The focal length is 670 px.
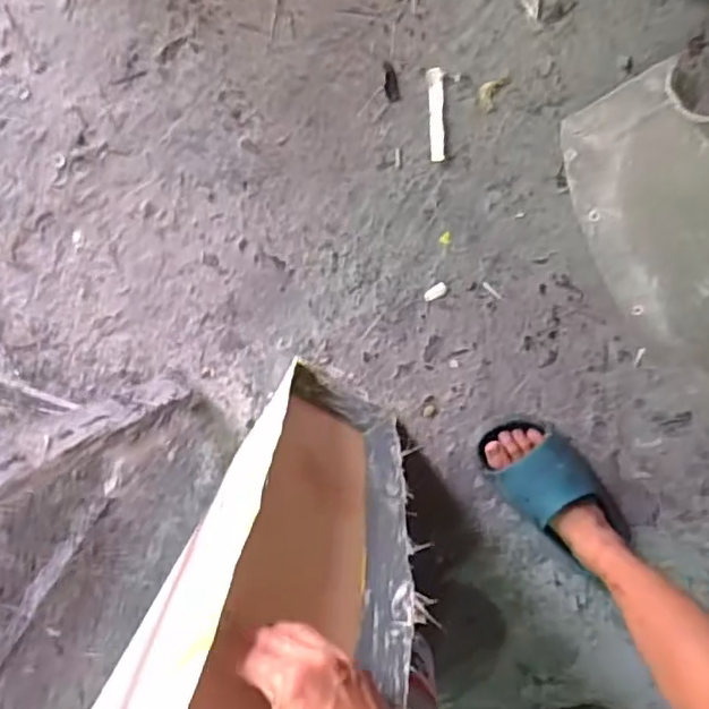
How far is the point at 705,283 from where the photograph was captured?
65.2cm

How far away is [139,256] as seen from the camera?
89.8 centimetres

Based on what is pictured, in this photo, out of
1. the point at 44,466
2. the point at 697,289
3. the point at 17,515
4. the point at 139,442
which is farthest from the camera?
the point at 17,515

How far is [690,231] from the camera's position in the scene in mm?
645

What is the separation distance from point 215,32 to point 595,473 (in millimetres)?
761

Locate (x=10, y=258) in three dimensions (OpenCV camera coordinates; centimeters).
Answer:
(-47.0, -13.1, 91.0)

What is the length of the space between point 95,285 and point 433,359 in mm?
472

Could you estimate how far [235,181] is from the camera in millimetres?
872

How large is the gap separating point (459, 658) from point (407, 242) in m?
0.616

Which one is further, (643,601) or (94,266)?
(94,266)

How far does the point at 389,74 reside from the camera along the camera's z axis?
2.700ft

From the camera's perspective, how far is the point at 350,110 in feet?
2.747

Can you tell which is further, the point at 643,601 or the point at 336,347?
the point at 336,347

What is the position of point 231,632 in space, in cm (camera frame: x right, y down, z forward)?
(-8.2, 18.5, 44.2)

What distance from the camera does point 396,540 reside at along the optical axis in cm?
65.8

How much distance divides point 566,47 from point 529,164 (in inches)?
5.56

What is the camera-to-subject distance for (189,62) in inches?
33.11

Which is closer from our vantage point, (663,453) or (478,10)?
(478,10)

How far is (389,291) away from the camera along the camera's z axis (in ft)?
2.916

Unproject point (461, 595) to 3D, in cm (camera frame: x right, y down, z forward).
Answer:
(15.6, 35.1, 97.1)

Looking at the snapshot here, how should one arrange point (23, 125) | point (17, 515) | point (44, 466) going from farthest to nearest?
point (17, 515), point (23, 125), point (44, 466)

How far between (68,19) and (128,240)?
280 mm

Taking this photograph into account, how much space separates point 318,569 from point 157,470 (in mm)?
450
